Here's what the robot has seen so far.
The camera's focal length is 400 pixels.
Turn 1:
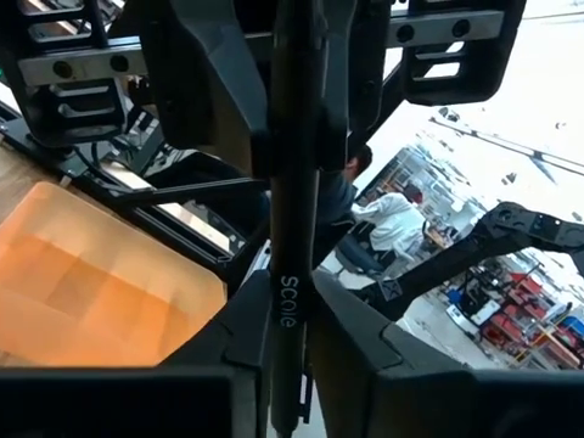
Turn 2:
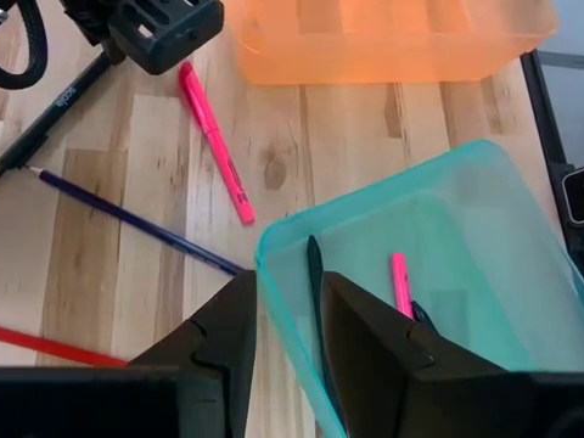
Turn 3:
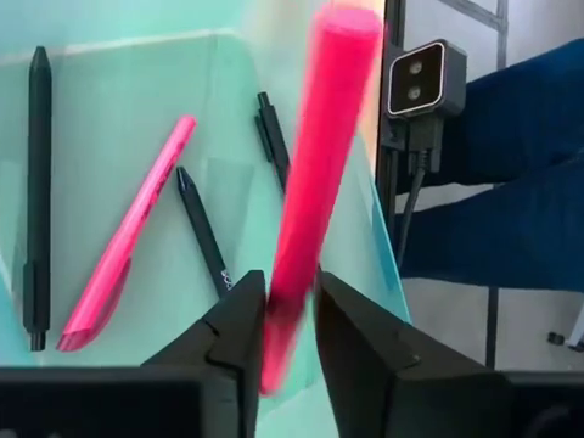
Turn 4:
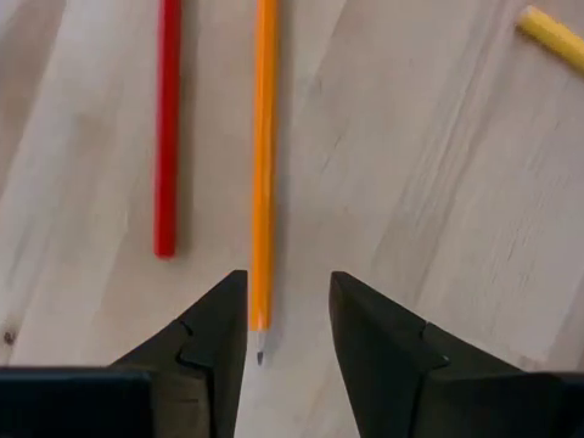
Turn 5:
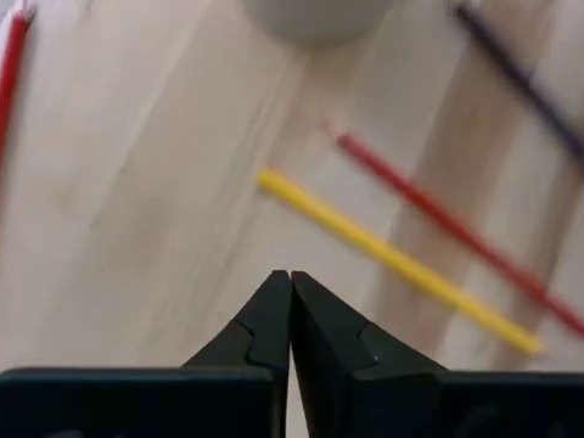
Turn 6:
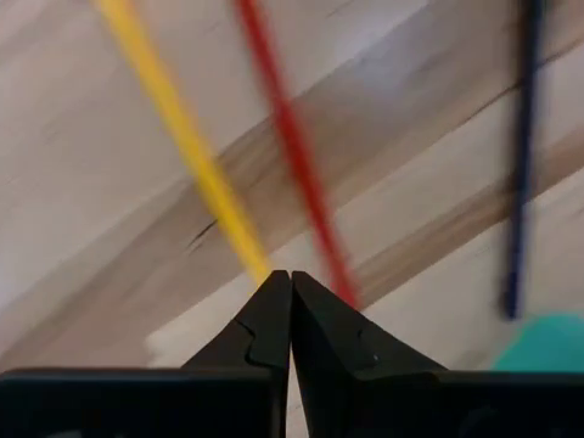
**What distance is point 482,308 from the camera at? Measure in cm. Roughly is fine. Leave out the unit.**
18

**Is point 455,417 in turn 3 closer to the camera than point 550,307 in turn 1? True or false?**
true

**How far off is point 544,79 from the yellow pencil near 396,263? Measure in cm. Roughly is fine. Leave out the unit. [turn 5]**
14

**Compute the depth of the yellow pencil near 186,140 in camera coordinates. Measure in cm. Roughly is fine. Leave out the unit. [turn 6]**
14

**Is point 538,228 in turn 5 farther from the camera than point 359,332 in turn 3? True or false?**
true

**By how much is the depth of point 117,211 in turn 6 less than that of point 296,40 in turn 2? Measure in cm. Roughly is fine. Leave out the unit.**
13

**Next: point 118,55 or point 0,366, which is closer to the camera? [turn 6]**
point 118,55

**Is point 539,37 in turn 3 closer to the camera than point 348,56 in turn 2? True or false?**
false

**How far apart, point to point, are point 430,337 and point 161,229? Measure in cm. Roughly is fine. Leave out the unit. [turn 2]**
23

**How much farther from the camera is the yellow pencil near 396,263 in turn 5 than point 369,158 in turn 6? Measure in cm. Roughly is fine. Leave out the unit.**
5

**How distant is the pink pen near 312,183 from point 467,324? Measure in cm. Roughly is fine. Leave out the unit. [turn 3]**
194

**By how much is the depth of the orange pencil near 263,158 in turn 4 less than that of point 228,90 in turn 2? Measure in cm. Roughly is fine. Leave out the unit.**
18

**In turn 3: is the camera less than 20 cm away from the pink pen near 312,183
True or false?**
true

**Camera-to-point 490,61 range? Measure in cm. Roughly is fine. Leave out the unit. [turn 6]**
15

